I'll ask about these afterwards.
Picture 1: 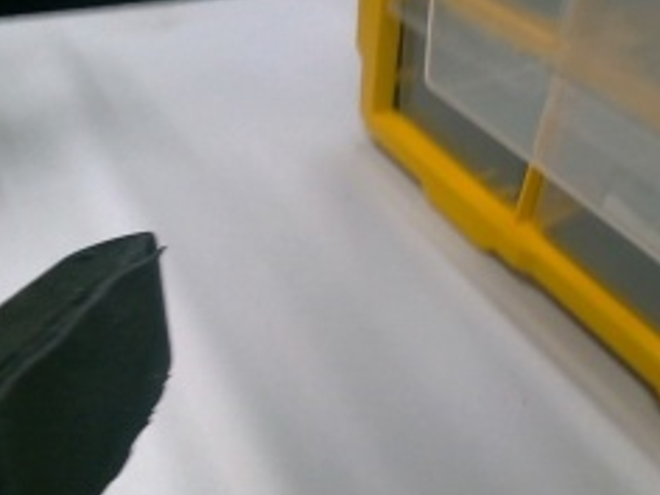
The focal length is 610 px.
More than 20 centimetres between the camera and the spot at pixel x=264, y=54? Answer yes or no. yes
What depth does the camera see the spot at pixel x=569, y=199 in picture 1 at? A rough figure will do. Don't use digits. twenty-six centimetres
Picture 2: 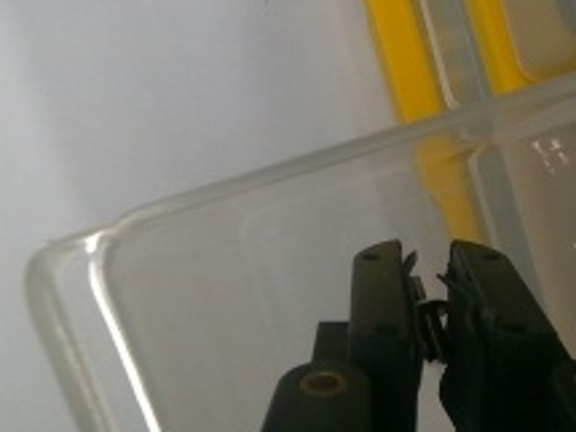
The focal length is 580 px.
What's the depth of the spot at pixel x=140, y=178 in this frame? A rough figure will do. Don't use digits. twenty-six centimetres
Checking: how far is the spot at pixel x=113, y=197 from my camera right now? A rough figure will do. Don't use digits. twenty-six centimetres
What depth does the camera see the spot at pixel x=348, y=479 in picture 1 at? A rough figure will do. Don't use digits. twenty-two centimetres
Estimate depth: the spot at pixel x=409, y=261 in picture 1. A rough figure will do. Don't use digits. thirty-one centimetres
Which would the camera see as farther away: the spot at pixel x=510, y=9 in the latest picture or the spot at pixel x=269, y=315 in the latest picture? the spot at pixel x=269, y=315 in the latest picture
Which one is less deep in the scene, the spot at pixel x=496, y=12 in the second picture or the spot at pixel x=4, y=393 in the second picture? the spot at pixel x=496, y=12 in the second picture
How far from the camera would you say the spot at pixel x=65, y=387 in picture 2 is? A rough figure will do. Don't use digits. twenty-seven centimetres
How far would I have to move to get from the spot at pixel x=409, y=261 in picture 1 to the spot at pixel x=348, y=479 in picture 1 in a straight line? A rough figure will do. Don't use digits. twelve centimetres
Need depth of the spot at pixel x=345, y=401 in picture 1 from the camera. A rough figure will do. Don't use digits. twenty-five centimetres
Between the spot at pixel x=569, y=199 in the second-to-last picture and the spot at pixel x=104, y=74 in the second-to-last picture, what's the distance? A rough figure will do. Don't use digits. thirty-four centimetres
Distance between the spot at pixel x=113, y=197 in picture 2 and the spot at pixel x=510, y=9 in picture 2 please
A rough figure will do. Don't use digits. nineteen centimetres
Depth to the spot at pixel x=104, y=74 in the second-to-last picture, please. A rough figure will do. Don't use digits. forty-five centimetres
